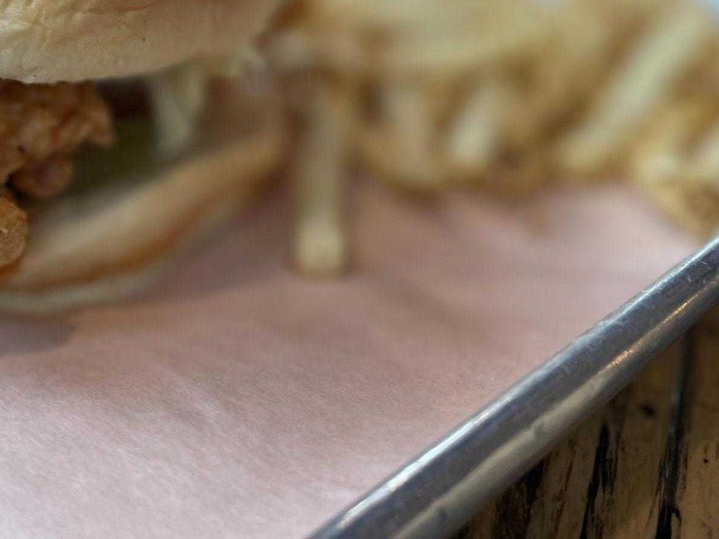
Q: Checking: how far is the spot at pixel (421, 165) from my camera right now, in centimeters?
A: 29.2 centimeters
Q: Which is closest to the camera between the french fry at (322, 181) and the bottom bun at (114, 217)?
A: the bottom bun
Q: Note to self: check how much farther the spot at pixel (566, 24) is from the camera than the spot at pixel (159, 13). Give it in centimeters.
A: 10.3 centimeters
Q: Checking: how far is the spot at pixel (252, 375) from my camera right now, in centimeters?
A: 22.2 centimeters
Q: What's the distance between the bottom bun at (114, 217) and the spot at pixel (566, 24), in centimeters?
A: 14.0 centimeters
